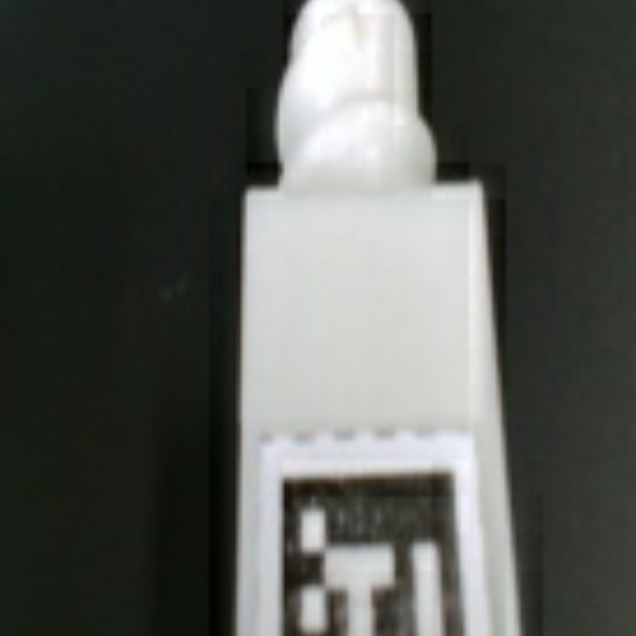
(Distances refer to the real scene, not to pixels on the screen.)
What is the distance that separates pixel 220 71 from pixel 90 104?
24 millimetres

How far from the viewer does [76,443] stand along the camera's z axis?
0.383ft

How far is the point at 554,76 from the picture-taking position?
5.27 inches

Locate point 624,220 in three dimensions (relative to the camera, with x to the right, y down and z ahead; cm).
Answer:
(5.2, -0.9, 12.5)

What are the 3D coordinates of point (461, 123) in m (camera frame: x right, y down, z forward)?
(0.026, -0.020, 0.132)

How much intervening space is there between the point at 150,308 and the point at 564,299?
0.226ft

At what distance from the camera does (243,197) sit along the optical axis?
0.423ft

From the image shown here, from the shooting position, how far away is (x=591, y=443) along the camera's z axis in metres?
0.113

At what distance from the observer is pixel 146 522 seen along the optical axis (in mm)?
113

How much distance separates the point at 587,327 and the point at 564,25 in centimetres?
3.6

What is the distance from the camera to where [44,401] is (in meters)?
0.119

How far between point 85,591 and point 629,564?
8.1cm

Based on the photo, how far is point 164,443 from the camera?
0.116 m

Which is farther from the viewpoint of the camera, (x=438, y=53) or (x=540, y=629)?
(x=438, y=53)

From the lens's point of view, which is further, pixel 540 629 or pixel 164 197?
pixel 164 197

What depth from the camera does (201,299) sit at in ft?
0.405

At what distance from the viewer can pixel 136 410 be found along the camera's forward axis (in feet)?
0.387

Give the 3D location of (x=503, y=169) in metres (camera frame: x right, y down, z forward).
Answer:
(0.033, -0.015, 0.129)

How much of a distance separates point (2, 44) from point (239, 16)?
45mm

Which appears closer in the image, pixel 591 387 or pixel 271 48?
pixel 591 387
